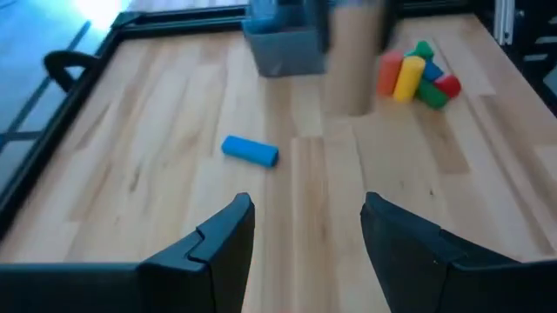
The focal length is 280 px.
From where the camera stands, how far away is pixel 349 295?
274 mm

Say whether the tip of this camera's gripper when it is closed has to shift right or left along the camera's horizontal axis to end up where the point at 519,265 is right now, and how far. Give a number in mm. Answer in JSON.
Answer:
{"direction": "right", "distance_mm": 26}

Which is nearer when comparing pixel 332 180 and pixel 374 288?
pixel 374 288

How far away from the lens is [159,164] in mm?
390

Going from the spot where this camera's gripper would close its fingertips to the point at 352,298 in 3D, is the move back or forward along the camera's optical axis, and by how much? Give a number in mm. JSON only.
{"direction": "forward", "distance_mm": 163}

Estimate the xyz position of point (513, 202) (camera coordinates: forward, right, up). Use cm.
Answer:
(31.5, 26.3, -4.8)

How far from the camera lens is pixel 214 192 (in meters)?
0.36

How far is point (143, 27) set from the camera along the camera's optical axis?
1.931ft

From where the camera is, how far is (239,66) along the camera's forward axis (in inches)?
19.92

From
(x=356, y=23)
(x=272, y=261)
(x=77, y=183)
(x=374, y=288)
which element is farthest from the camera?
(x=77, y=183)

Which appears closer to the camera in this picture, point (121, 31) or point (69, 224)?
point (69, 224)

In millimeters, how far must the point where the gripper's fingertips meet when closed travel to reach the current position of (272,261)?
211

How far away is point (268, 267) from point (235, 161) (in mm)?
149

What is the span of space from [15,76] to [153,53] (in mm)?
2147

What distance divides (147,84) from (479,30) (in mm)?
610

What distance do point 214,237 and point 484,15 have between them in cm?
67.3

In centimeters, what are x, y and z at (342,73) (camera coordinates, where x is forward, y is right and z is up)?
(16.5, 3.6, 5.0)

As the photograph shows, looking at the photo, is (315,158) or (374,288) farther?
(315,158)

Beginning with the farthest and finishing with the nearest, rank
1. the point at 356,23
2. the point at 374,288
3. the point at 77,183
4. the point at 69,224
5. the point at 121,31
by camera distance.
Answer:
the point at 121,31 > the point at 77,183 > the point at 69,224 > the point at 374,288 > the point at 356,23

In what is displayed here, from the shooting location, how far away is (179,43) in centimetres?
56.7

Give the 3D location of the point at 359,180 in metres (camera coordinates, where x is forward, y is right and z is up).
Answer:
(0.349, 0.098, -0.026)

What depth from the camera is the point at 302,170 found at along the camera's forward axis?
36.4 centimetres

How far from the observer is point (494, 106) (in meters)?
0.40

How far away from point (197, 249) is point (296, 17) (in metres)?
0.59

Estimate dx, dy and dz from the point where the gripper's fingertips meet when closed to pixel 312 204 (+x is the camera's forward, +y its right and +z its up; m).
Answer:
(0.226, 0.028, -0.035)

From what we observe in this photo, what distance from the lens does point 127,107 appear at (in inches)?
18.36

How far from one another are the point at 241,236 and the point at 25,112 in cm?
225.4
